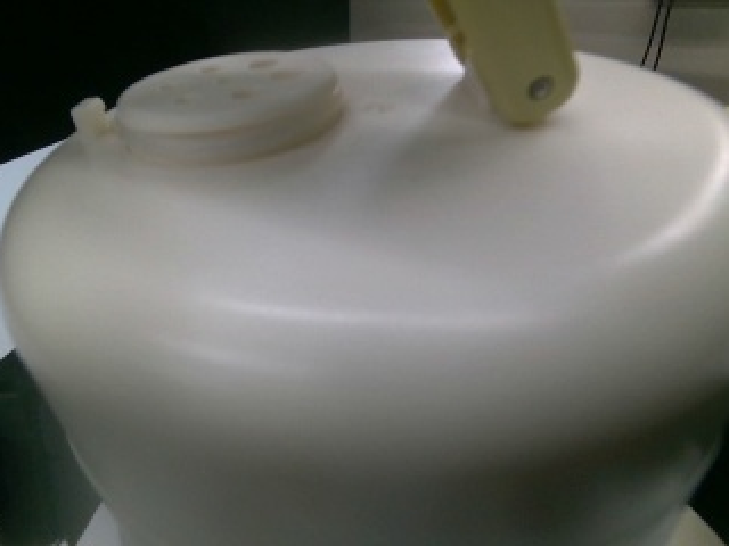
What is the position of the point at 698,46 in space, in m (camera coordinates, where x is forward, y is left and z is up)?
(1.101, -0.700, 0.479)

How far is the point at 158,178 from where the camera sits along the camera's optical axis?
71mm

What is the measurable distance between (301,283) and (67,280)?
0.030 meters

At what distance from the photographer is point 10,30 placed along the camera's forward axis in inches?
24.37

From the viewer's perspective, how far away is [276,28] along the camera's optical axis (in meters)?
0.958

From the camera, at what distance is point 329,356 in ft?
0.162

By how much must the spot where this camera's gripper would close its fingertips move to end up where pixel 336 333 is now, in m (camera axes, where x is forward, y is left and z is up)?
(-0.062, 0.002, 0.000)

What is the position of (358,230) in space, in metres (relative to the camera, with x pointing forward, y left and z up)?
(0.061, 0.001, 0.005)

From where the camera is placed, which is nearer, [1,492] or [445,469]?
[445,469]

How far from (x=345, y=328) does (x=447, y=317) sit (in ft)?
0.034

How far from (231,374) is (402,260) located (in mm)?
23

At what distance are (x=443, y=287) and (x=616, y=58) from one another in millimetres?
1333

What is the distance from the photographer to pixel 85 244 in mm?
61

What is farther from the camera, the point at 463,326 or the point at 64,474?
the point at 64,474

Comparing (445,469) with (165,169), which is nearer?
(445,469)

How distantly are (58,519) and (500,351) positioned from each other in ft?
0.254

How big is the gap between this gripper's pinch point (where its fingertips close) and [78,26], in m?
0.798

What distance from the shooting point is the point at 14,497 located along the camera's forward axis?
2.88 inches

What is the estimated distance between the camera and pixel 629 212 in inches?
2.49

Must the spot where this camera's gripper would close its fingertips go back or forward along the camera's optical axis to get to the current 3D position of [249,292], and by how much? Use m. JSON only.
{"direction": "back", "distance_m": 0.059}

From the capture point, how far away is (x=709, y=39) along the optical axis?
3.575ft

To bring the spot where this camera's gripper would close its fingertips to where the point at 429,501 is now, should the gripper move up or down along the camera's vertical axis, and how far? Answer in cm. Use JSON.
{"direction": "down", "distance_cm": 1.7}

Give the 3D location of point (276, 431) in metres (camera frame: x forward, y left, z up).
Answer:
(0.049, 0.009, -0.016)

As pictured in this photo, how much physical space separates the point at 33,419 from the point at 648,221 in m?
0.087

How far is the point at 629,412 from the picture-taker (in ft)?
0.171
